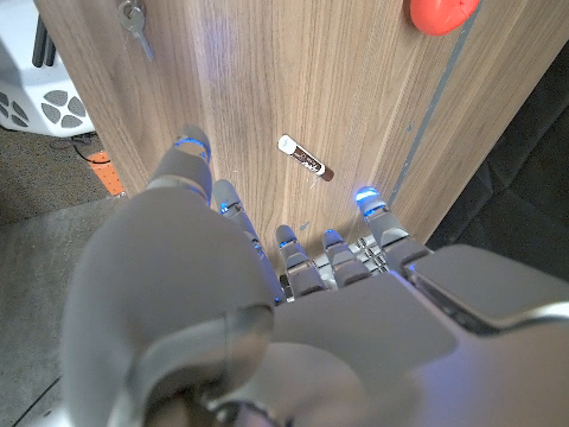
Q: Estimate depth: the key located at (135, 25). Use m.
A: 0.210
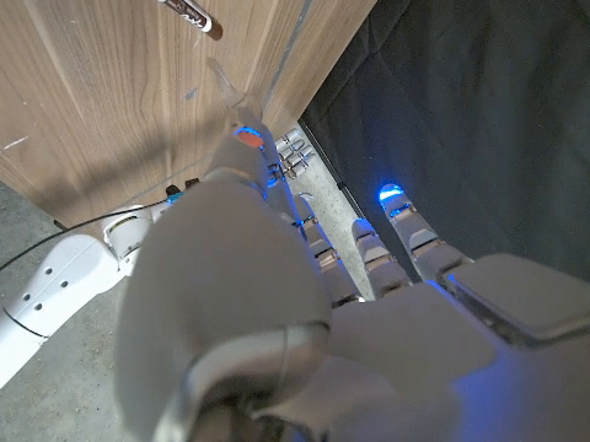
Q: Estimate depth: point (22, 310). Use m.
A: 0.302
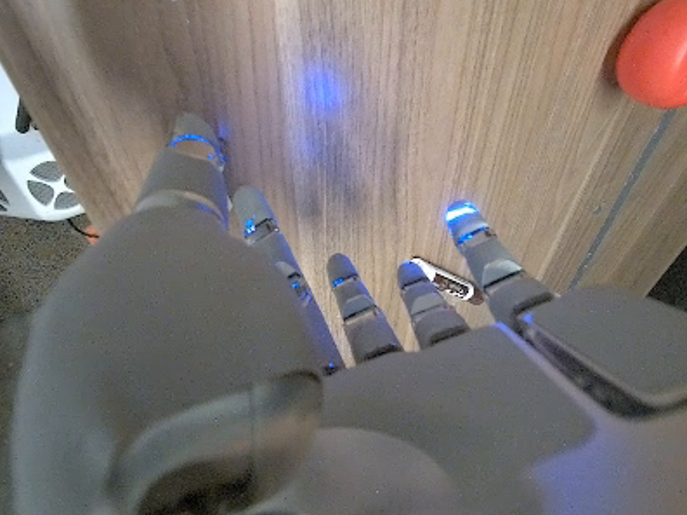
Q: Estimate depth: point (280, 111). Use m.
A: 0.194
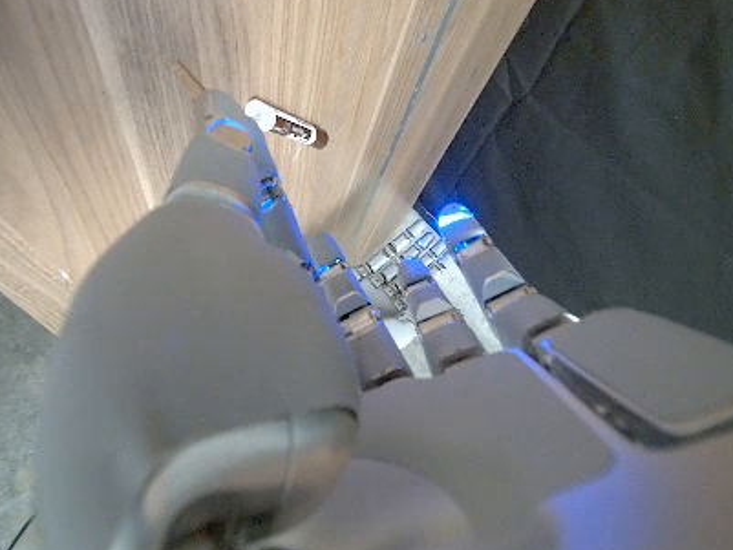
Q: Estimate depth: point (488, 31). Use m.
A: 0.582
